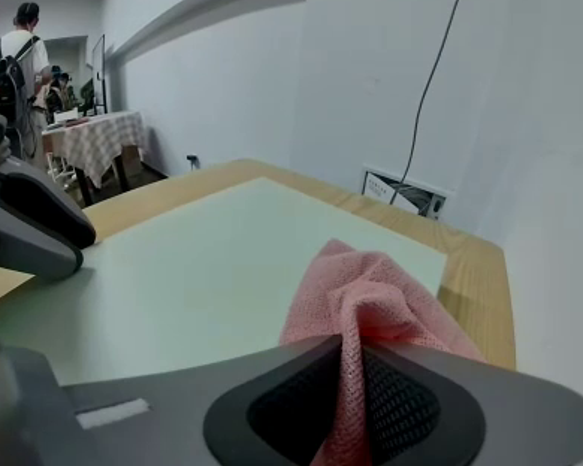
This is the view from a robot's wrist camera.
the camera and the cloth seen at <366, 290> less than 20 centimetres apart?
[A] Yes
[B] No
[A]
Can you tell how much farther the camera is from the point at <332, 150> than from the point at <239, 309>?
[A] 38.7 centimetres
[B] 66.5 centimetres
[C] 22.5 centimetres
[B]
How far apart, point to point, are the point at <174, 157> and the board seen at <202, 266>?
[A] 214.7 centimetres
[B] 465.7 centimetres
[A]
